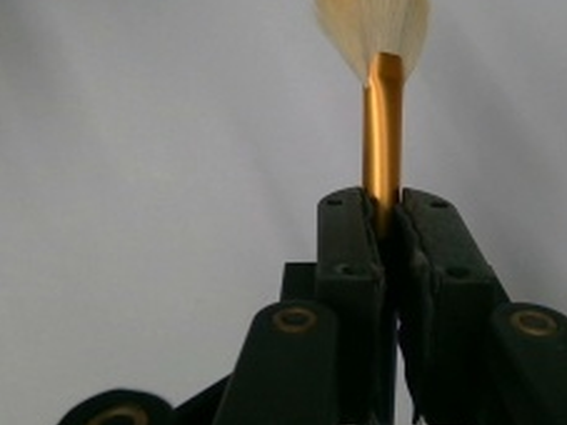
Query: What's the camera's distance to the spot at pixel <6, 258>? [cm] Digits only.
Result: 19.0
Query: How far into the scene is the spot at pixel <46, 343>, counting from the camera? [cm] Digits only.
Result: 18.1
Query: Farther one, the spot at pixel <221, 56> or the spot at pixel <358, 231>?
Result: spot at pixel <221, 56>
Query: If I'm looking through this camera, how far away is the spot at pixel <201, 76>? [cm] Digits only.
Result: 19.3
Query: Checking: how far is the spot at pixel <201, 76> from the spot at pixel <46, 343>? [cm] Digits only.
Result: 10.2
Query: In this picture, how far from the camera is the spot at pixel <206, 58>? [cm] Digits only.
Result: 19.4
